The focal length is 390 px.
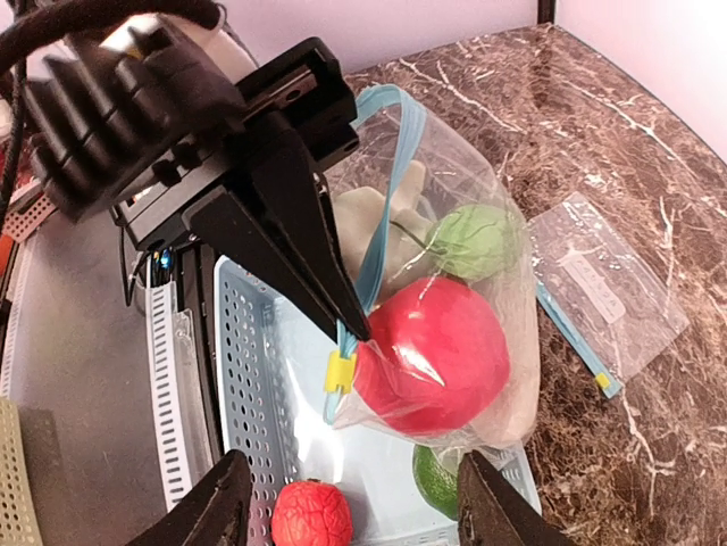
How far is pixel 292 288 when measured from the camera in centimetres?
13.5

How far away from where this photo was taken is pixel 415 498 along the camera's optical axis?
28.7cm

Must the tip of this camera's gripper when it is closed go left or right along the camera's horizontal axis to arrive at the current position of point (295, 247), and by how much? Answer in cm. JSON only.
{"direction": "left", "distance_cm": 2.0}

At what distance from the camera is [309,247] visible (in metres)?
0.131

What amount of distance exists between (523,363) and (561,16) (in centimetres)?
79.5

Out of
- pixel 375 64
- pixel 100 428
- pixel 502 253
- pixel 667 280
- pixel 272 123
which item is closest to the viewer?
pixel 272 123

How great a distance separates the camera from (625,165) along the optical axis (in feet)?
1.342

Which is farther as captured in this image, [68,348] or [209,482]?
[68,348]

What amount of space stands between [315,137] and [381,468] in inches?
10.75

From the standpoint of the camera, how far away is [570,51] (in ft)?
1.812

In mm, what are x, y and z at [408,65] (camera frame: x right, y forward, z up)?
(96, 606, 361)

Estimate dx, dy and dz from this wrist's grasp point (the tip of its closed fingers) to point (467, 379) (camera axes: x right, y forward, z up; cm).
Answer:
(4.6, 5.7, 0.9)

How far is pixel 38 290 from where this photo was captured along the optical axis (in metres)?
0.548

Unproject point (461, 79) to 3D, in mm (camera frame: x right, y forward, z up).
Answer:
(175, 557, 313)

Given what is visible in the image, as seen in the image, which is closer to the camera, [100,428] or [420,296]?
[420,296]

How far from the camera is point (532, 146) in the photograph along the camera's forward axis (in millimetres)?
456

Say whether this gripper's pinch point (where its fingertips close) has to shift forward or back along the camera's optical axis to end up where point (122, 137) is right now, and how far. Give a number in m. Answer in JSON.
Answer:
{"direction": "back", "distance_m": 0.046}

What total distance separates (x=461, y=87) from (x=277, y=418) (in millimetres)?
530

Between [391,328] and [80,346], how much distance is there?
510mm

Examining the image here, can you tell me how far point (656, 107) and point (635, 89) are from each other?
0.169 ft

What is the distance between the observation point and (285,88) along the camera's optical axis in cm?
12.6

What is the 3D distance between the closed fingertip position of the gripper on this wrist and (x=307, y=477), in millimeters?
262

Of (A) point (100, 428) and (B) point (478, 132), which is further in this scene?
(B) point (478, 132)

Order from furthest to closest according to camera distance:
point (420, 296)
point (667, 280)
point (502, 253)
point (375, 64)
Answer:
point (375, 64) > point (667, 280) > point (502, 253) > point (420, 296)

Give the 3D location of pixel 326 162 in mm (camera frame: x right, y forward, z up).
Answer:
(-12, 172, 51)

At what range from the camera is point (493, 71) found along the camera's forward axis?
555 millimetres
